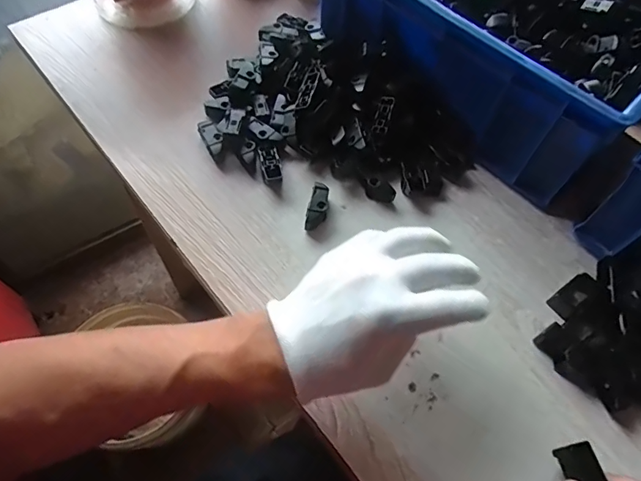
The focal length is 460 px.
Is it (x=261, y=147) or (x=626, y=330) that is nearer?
(x=626, y=330)

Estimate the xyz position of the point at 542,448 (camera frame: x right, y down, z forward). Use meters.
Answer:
(0.164, 0.154, 0.338)

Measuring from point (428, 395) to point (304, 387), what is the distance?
0.392 ft

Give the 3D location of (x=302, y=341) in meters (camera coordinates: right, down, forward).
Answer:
(-0.011, 0.062, 0.282)

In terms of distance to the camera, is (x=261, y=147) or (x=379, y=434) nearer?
(x=379, y=434)

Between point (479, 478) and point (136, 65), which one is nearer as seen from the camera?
point (479, 478)

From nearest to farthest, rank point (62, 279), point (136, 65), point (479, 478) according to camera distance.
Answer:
point (479, 478)
point (136, 65)
point (62, 279)

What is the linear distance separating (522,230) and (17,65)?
4.008 feet

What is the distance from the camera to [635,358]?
0.362 meters

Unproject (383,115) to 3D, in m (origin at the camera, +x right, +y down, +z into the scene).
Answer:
(0.062, -0.122, 0.446)

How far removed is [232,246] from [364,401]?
0.174 meters

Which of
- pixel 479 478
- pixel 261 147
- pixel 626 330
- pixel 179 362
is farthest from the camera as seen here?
pixel 261 147

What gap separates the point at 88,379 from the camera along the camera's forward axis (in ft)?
0.948

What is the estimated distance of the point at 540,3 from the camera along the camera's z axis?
0.487 meters

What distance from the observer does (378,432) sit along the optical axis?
0.342m

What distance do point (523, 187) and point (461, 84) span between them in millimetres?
120

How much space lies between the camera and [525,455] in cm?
33.6

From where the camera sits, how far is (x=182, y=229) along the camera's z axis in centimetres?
41.9

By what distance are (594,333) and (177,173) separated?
0.404 m

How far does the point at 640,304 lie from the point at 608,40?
262 millimetres

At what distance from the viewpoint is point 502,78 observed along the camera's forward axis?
0.391m

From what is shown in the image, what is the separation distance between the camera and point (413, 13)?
16.10 inches

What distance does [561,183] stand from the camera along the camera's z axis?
0.422m
